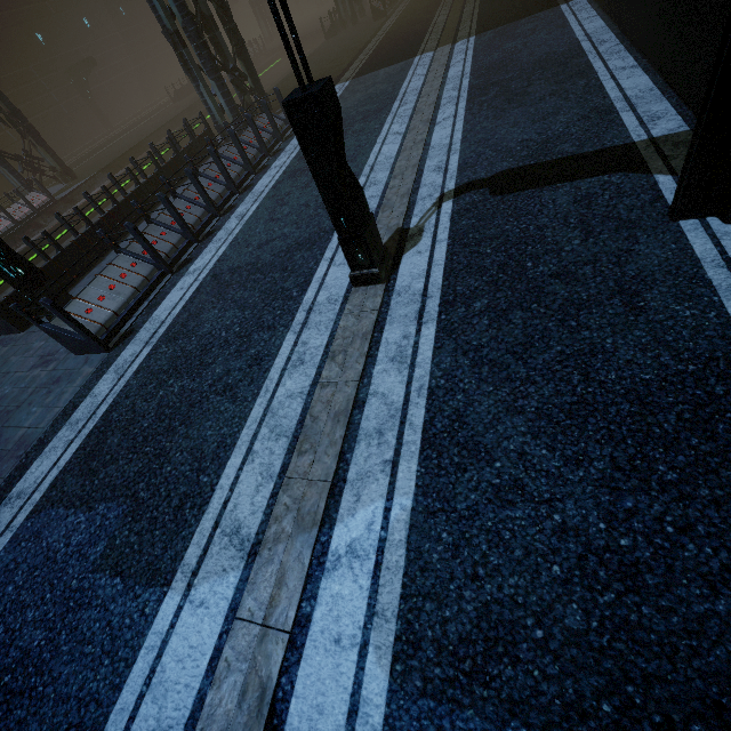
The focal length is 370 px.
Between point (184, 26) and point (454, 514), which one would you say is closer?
point (454, 514)

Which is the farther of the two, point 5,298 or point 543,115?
point 5,298

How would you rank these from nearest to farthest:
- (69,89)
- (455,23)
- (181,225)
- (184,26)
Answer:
(181,225)
(184,26)
(455,23)
(69,89)

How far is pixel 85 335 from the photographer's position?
6.53 m

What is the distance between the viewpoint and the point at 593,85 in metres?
7.65

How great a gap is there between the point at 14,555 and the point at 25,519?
484 millimetres

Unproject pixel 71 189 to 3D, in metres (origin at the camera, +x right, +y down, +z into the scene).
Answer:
(-16.29, -9.78, 20.25)

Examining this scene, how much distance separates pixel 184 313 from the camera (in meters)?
6.91

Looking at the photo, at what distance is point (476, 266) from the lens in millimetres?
5094

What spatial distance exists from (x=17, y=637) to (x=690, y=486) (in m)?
6.25

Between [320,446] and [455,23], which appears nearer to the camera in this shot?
[320,446]

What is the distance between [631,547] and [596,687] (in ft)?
2.95

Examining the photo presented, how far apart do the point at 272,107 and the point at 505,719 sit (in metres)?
21.1

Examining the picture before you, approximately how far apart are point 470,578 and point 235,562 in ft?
7.07

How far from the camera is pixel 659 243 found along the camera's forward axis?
431 centimetres

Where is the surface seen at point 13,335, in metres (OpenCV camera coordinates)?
(-8.65, -0.74, 8.97)

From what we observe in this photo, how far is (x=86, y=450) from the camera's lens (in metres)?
5.22

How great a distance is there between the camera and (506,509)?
3004 mm

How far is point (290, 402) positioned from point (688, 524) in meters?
3.83

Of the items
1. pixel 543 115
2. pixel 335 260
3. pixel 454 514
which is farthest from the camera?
pixel 543 115

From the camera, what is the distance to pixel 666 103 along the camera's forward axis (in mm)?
6273

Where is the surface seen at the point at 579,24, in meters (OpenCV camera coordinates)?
(6.16, -9.81, 10.52)

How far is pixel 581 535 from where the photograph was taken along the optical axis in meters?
2.73
